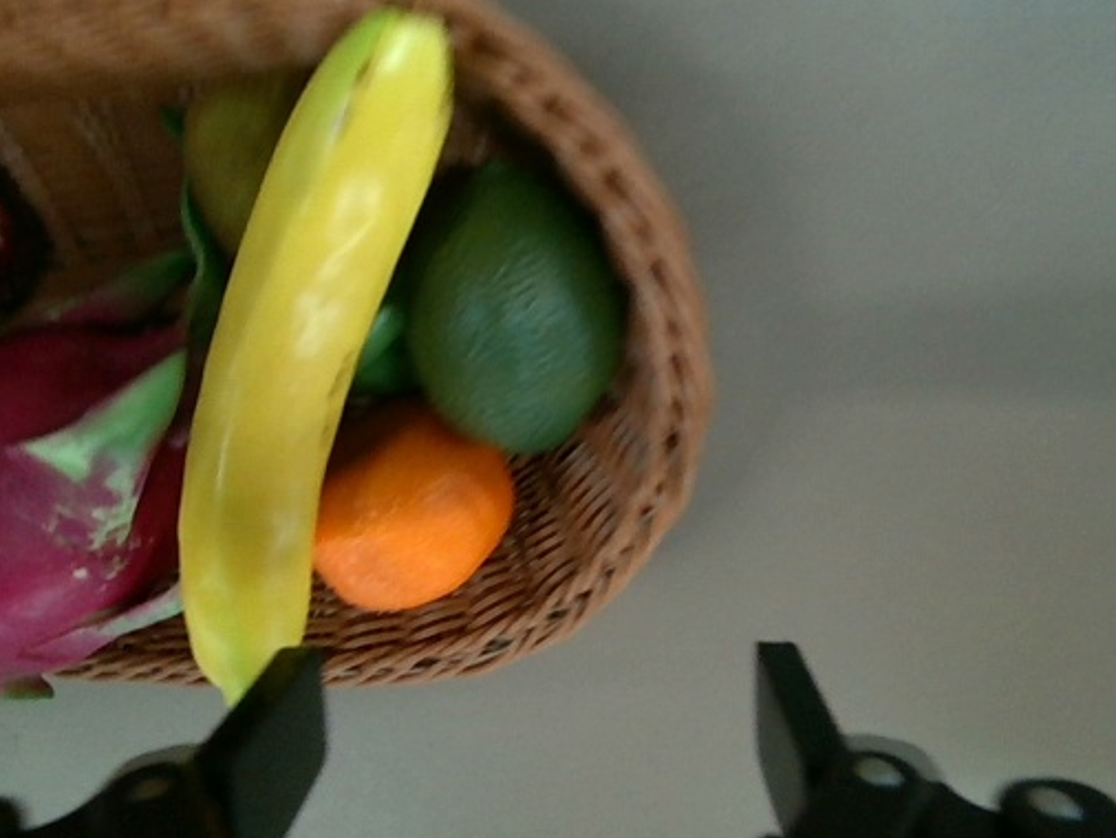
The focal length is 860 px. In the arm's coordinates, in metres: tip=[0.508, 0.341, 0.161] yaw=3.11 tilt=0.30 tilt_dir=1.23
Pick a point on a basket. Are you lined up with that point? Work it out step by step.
Basket: pixel (623, 448)
Where the gripper would land: (587, 431)
Error right in the picture ~ 0.010 m
Error up in the picture ~ -0.016 m
Picture right, in the arm's axes = (cos(yaw), sin(yaw)) = (cos(3.11), sin(3.11)) = (-1.000, 0.032)
Picture up, in the arm's axes = (-sin(yaw), cos(yaw)) = (-0.032, -1.000)
Move = error right * picture right + error up * picture up = 0.010 * (-1.000, 0.032) + (-0.016) * (-0.032, -1.000) = (-0.009, 0.016) m
Goal = tip + move = (0.508, 0.341) + (-0.009, 0.016) = (0.499, 0.357) m
Distance to move = sqrt((-0.009)**2 + 0.016**2) = 0.018 m
Lined up (within 0.02 m)? 0.018 < 0.02, so yes
